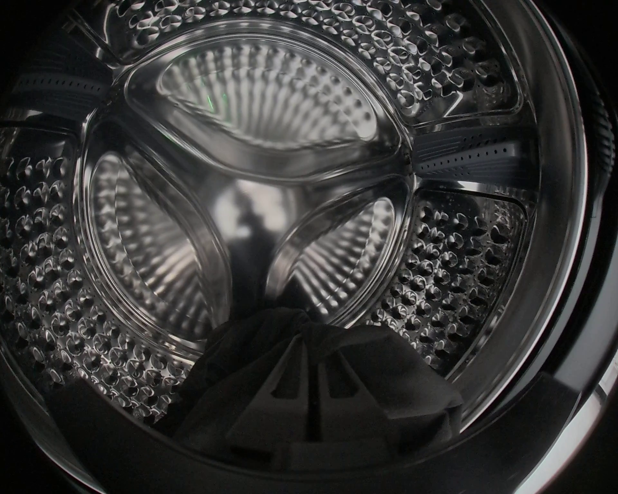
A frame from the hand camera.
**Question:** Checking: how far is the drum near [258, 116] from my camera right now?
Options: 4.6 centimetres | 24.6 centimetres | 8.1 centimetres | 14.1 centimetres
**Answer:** 14.1 centimetres

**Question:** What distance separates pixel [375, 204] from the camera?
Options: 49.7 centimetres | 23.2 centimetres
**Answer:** 23.2 centimetres

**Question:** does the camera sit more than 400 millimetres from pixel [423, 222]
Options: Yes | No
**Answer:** No

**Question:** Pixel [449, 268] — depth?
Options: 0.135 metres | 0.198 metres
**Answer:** 0.198 metres

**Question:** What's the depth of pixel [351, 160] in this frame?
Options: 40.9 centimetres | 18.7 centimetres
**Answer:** 18.7 centimetres

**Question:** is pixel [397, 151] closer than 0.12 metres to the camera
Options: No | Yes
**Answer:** No

